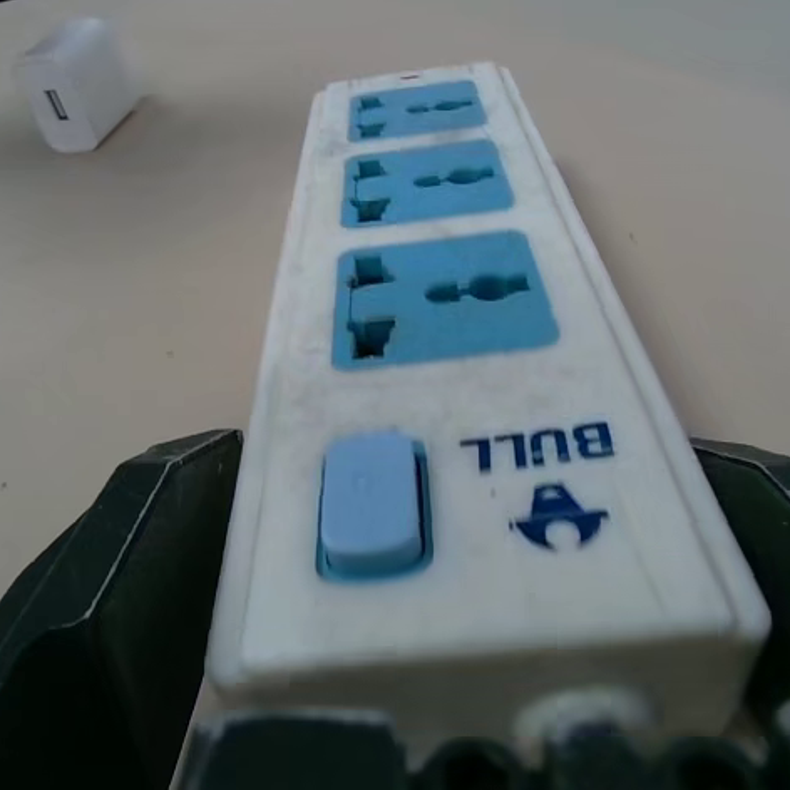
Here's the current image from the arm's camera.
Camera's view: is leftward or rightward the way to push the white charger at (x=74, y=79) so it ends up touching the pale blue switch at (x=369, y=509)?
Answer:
Rightward.
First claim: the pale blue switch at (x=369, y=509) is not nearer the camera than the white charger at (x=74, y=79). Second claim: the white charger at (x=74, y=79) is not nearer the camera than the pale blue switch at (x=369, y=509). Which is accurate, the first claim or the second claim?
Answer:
The second claim.
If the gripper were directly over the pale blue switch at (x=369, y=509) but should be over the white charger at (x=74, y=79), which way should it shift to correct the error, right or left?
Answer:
Left.
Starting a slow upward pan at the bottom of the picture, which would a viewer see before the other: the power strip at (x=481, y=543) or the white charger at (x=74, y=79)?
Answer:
The power strip.
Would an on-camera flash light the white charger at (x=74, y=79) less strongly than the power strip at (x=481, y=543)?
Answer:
Yes.
